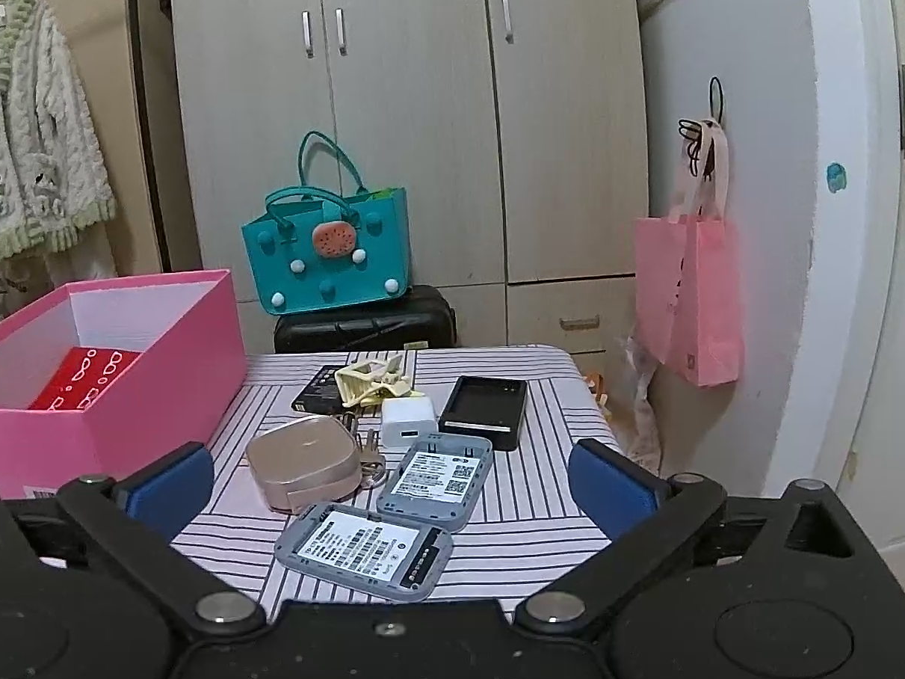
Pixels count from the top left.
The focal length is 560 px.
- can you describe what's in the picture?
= a gripper is facing a striped surface with a pink box, a beige case, a white charger and some small electronic devices on it, with bags and pale cupboards behind.
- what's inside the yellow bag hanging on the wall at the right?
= the bag hanging on the wall is pink, not yellow, and you can't see what's inside it.
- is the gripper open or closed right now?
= it's open
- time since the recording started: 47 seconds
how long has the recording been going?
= 47 seconds
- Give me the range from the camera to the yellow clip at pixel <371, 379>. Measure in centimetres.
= 45.9
